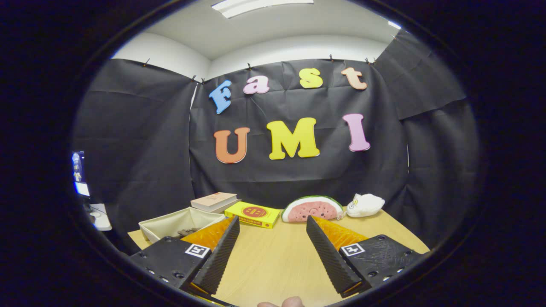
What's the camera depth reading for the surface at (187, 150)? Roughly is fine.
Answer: 43in or so.
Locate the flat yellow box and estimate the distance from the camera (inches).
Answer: (253, 214), 24in
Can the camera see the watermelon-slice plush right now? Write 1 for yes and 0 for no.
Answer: 1
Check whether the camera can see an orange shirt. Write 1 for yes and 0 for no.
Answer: 0
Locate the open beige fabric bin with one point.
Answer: (179, 221)
